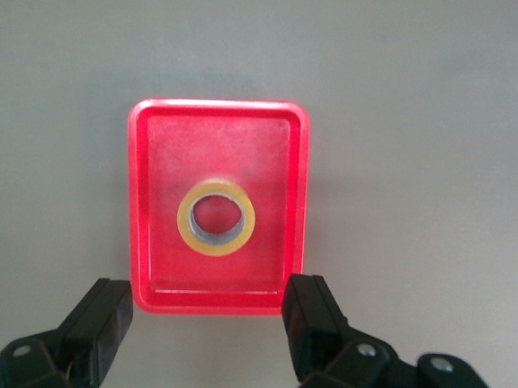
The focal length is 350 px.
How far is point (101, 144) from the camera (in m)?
0.54
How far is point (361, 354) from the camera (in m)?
0.13
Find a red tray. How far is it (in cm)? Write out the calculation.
Pixel: (218, 167)
Endpoints: (216, 314), (218, 101)
Size in the image = √((218 - 216)² + (314 - 101)²) = 213 px
Actual size ≈ 33.1 cm
Depth = focal length × actual size / size in the image = 350 × 33.1 / 213 = 54.4 cm
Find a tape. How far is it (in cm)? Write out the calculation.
Pixel: (207, 243)
Endpoints: (177, 217), (254, 217)
Size in the image = 254 - 177 = 77 px
Actual size ≈ 11.3 cm
Depth = focal length × actual size / size in the image = 350 × 11.3 / 77 = 51.4 cm
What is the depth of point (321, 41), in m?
0.52
